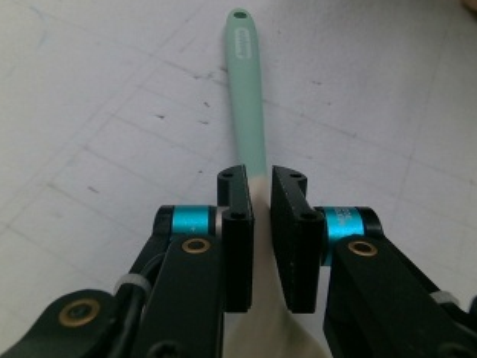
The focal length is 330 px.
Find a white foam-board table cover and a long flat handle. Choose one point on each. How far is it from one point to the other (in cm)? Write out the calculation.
White foam-board table cover: at (42, 133), depth ≈ 13.8 cm
Long flat handle: at (246, 95), depth ≈ 13.6 cm
Offset in the image plane ≈ 8.7 cm
Depth offset = 13.8 - 13.6 = 0.2 cm
Total distance = √(offset in the image plane² + depth offset²) = √(8.7² + 0.2²) = 8.7 cm
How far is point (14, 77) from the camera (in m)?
0.154
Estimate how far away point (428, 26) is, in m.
0.182
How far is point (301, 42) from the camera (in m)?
0.173
